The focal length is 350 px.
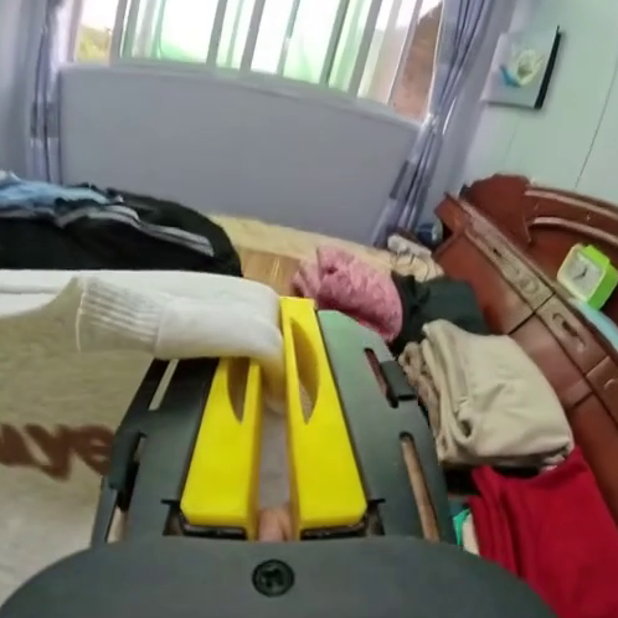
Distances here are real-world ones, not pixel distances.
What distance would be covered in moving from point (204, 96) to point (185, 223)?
159.1 centimetres

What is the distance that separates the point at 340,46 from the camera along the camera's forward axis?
7.023ft

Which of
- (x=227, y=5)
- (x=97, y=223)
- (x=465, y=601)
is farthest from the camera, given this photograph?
(x=227, y=5)

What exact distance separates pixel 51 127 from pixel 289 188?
2.022 metres

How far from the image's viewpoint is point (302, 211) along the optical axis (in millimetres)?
2648

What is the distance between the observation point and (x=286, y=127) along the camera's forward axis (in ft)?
7.559

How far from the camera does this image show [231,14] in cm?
193.7

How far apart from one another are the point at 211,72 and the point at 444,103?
170.8 centimetres

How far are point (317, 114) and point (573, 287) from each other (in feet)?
6.482

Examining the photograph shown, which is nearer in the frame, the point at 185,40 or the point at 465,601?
the point at 465,601

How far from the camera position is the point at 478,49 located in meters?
1.946

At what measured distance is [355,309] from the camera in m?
1.186

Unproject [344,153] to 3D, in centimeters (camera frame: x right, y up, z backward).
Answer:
(27.8, 115.2, -242.8)

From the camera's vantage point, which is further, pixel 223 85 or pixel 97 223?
pixel 223 85

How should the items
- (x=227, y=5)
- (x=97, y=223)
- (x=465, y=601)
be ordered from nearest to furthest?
1. (x=465, y=601)
2. (x=97, y=223)
3. (x=227, y=5)

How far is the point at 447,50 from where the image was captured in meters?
2.013

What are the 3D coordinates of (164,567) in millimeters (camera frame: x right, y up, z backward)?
(-22, -42, -43)

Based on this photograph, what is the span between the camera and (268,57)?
2.142 meters

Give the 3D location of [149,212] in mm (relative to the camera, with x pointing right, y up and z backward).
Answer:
(-548, 337, -1091)

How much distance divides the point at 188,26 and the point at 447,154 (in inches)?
85.78

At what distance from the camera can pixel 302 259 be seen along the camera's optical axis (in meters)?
1.567

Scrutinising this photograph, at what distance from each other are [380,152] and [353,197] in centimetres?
41.1

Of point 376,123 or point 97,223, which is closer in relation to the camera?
point 97,223
